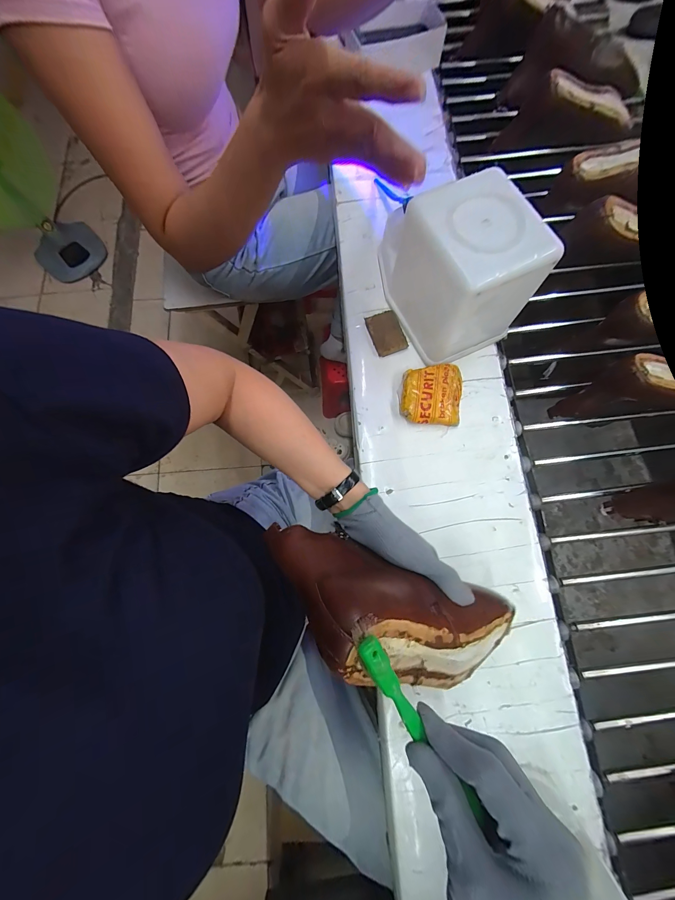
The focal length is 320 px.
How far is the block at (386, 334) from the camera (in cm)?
50.0
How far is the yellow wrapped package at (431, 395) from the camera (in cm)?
47.3
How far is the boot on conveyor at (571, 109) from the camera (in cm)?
61.1
